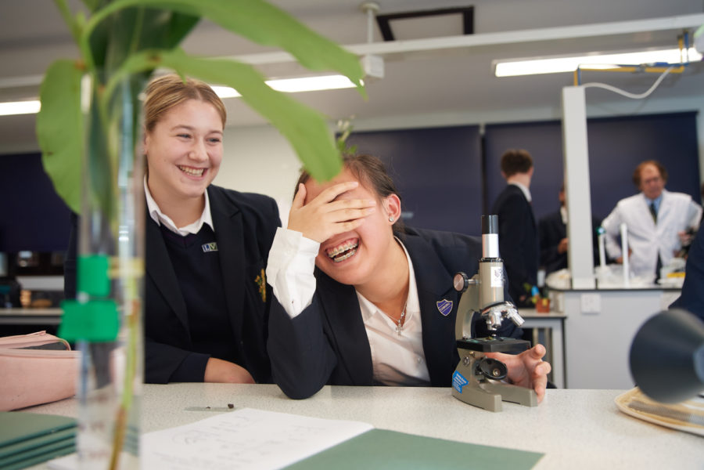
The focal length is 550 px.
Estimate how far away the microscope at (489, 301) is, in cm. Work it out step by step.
Edge pixels: (482, 216), (506, 402)
Actual size ≈ 37.7 cm
Size in pixels = sqrt((506 - 482)^2 + (402 - 216)^2) = 188 px
Depth = focal length * actual size / size in pixels = 550 * 37.7 / 188 = 110.3 cm
